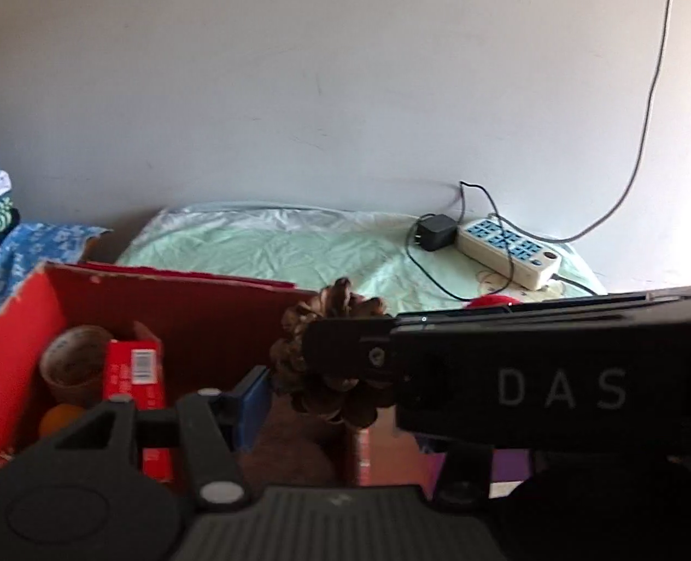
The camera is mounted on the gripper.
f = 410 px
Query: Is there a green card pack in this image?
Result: No
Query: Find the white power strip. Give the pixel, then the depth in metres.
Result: (509,251), 0.585 m
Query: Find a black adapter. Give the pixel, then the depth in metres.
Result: (435,231), 0.613 m
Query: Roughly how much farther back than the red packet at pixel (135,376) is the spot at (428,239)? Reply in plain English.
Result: 0.354 m behind.
